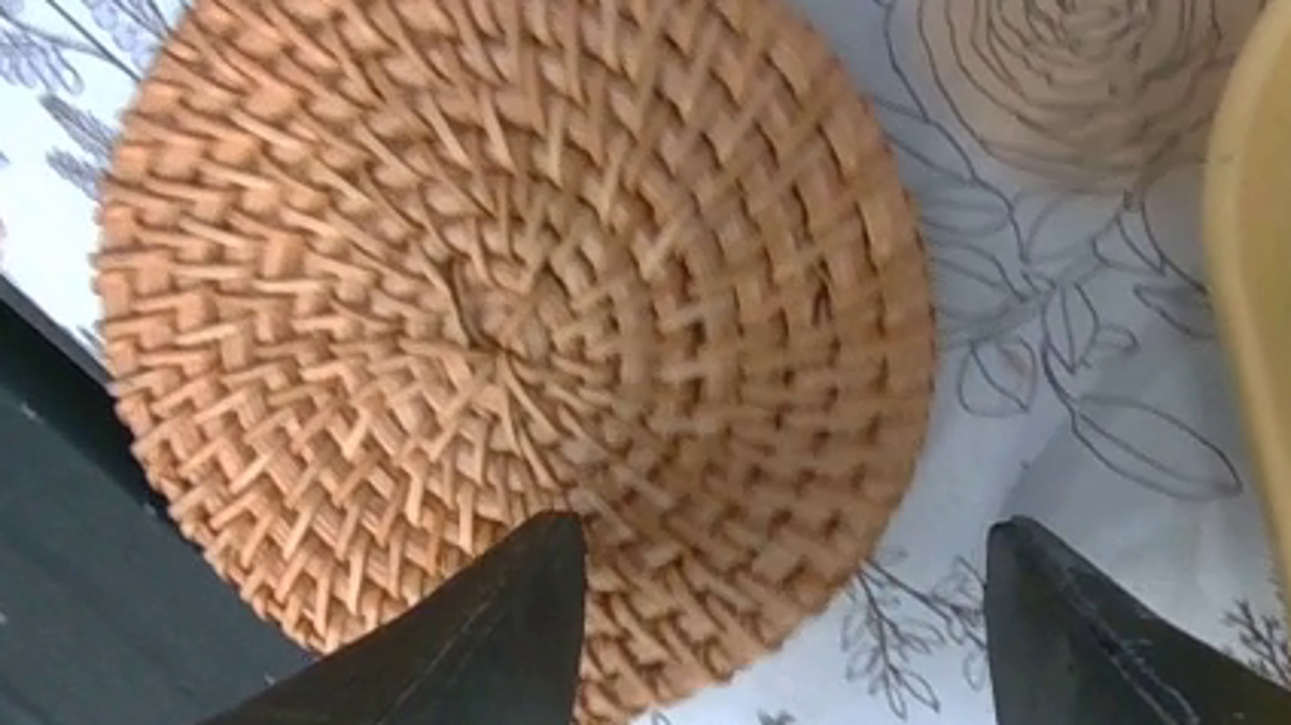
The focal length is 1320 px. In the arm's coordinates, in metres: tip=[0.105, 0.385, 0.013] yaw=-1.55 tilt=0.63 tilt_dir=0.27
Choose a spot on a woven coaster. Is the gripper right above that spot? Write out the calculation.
Woven coaster: pixel (513, 266)
Where the gripper would land: (782, 548)
Offset right in the image ≈ -0.029 m
Offset up in the image ≈ 0.032 m
Image right, in the arm's axes = (cos(yaw), sin(yaw)) = (cos(-1.55), sin(-1.55)) = (0.021, -1.000)
Image up, in the arm's axes = (-sin(yaw), cos(yaw)) = (1.000, 0.021)
Move = offset right × image right + offset up × image up = -0.029 × (0.021, -1.000) + 0.032 × (1.000, 0.021) = (0.031, 0.030) m
New position = tip + move = (0.105, 0.385) + (0.031, 0.030) = (0.136, 0.415) m
Distance to move = √(0.031² + 0.030²) = 0.043 m
Lined up (within 0.02 m)? 0.043 ≥ 0.02, so no
